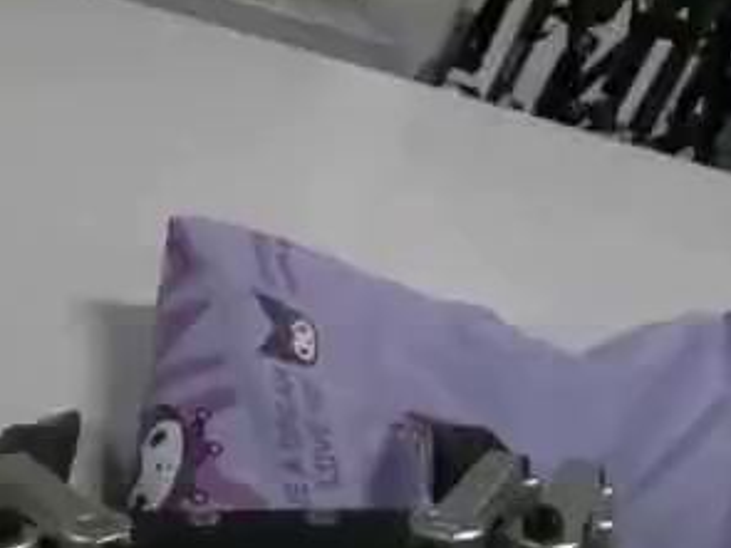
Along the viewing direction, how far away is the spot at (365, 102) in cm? 59.3 cm
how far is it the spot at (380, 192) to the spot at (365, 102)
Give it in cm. 15.3 cm
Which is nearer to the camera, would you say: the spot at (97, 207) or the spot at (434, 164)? the spot at (97, 207)
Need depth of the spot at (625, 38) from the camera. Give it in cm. 130.0 cm
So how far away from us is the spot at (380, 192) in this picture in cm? 46.1 cm
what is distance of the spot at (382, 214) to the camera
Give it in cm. 43.6 cm
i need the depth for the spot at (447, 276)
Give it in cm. 40.2 cm
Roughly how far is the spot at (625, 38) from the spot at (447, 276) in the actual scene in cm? 102.3 cm
